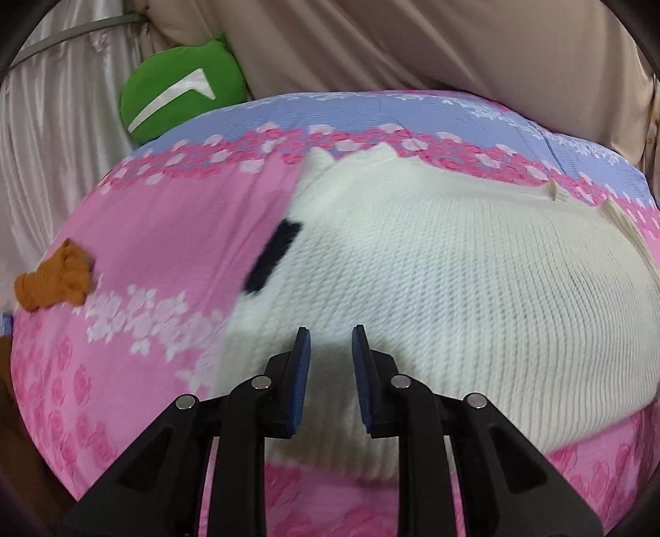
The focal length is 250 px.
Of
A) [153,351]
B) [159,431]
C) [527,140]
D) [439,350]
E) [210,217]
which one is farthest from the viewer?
[527,140]

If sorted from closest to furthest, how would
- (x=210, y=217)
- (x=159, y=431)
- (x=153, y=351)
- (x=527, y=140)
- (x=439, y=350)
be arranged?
(x=159, y=431) → (x=439, y=350) → (x=153, y=351) → (x=210, y=217) → (x=527, y=140)

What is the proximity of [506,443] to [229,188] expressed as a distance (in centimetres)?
30.7

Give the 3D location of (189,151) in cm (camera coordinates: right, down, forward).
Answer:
(-24.3, -20.6, 35.8)

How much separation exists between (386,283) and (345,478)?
0.365ft

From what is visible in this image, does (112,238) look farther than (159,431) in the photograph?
Yes

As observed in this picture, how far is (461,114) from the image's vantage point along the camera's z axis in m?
0.35

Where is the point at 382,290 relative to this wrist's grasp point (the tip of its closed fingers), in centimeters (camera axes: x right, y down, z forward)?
(3.0, -2.4, 0.8)

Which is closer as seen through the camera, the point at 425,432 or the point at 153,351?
the point at 425,432

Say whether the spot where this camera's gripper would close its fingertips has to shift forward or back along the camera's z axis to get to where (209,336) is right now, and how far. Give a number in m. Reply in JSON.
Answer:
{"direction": "forward", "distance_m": 0.029}

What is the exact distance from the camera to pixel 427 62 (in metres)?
0.40

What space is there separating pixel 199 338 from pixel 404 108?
1.475 ft

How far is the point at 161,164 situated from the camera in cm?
35.0

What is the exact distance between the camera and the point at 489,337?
0.11 meters

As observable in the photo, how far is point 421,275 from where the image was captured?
5.62 inches

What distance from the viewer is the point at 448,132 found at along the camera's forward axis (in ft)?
1.08

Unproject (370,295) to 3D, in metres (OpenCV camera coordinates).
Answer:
(0.022, 0.014, 0.136)

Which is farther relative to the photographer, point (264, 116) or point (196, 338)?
point (264, 116)

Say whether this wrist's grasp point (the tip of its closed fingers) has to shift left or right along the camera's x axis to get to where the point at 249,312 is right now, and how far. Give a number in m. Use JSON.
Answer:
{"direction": "left", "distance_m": 0.040}

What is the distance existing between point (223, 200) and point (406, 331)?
22.4 cm

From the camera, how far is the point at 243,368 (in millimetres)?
109

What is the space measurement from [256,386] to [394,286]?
0.306 ft

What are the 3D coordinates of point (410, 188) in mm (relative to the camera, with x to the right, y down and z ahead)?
(67, -67, 196)

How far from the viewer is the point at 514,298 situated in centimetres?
12.2

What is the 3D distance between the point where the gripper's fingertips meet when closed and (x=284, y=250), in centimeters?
5.4

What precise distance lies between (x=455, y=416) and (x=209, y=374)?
0.14m

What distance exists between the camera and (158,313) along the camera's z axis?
17.2 centimetres
